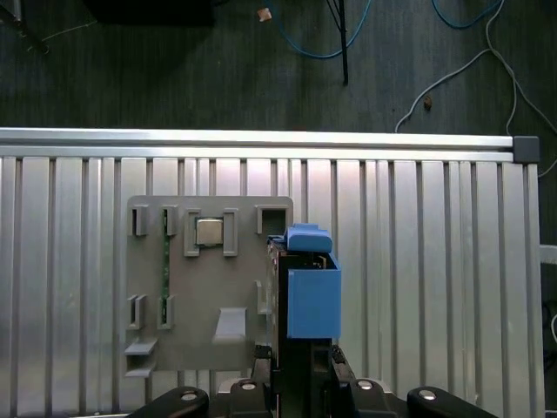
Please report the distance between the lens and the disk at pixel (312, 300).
approx. 12.1cm
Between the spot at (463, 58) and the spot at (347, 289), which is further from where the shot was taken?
the spot at (463, 58)
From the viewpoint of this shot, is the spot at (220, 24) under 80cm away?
nope
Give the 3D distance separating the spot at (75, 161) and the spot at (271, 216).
approx. 25.3cm
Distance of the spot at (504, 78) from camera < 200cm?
yep
